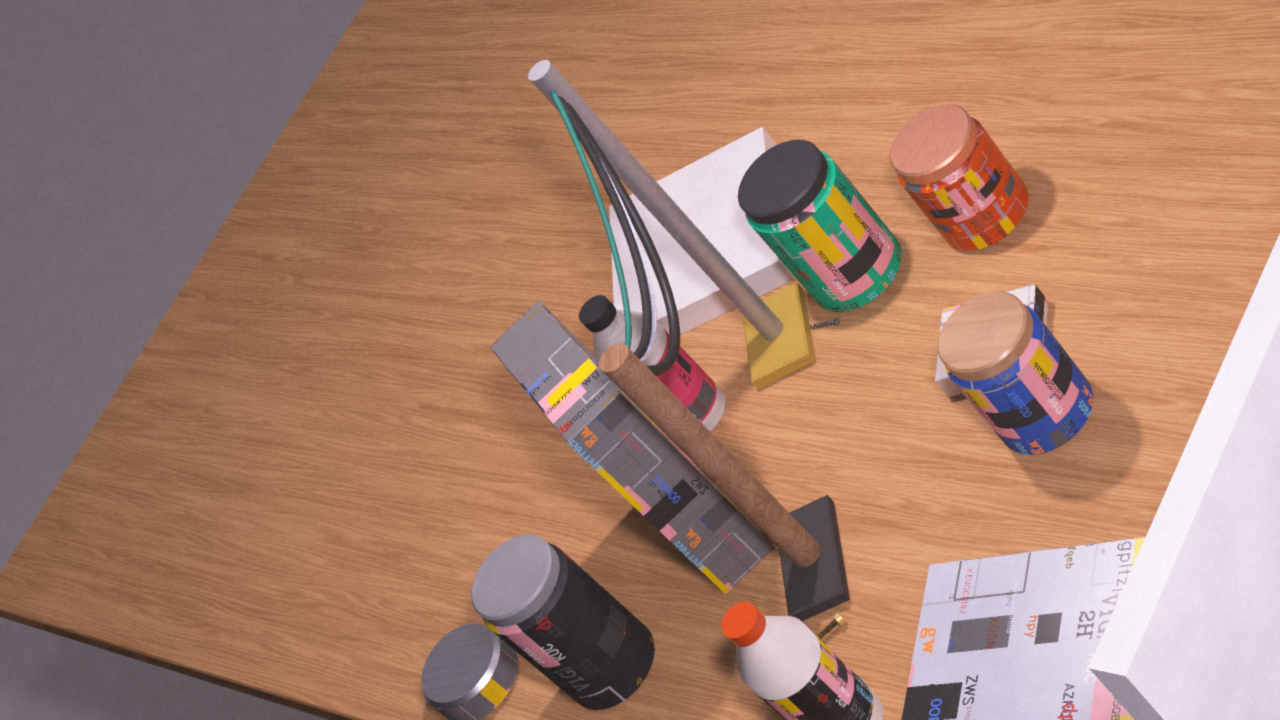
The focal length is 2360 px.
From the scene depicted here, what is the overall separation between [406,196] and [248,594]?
501mm

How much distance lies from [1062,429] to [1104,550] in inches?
4.63

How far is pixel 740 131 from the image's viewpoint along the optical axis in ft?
7.57

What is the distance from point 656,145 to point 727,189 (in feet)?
0.59

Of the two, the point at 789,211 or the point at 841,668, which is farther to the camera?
the point at 789,211

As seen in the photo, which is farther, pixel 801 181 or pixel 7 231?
pixel 7 231

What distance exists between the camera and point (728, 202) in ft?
7.23

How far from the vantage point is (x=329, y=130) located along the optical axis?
2757mm

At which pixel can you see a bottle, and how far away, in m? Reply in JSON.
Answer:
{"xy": [796, 669], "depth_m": 1.706}

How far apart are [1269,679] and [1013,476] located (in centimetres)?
69.3

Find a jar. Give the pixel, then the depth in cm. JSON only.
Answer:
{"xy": [958, 177], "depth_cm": 195.2}

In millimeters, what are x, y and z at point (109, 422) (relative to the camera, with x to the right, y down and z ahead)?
(-596, 70, 2657)

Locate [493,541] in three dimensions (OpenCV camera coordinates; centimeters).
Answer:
(-13.4, 16.6, 215.8)

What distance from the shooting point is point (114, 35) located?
5.00 metres

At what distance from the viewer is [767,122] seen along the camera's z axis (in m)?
2.29

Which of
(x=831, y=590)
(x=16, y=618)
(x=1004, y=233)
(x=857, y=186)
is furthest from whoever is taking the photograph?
(x=16, y=618)

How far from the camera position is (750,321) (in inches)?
81.28

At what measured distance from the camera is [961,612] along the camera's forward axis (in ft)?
5.86

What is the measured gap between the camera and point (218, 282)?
8.857 ft
